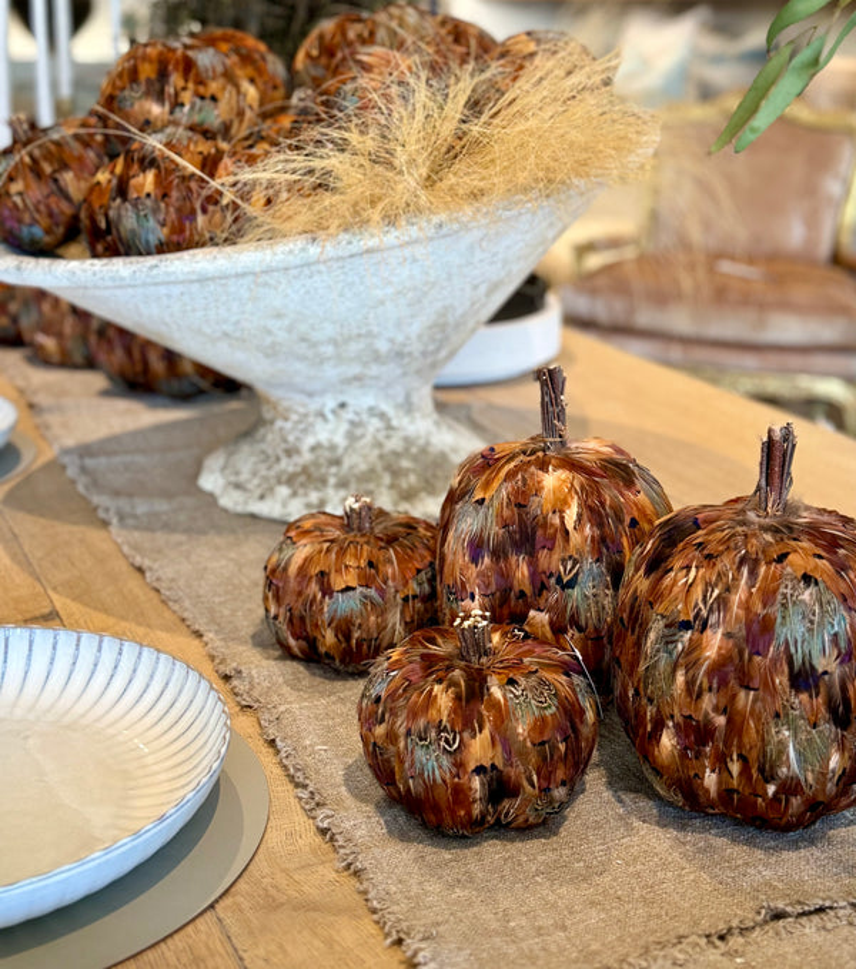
Q1. Guess the length of the pedestal bowl base near column 338, row 461.
A1. 0.22 m.

Q2. In terms of depth, which comes first from the camera: the green leaf near column 783, row 92 or the pedestal bowl base near column 338, row 461?
A2. The green leaf.

